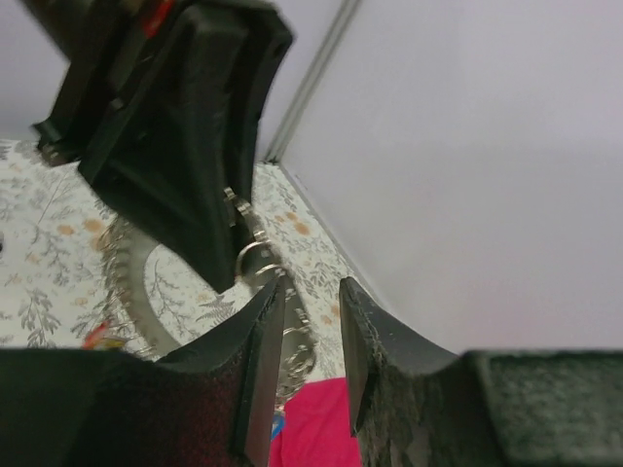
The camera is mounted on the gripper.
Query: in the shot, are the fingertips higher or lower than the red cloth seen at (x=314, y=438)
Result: higher
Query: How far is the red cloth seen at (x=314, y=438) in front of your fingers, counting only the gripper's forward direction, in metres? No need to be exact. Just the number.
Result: 0.03
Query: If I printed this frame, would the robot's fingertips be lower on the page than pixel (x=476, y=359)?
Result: no
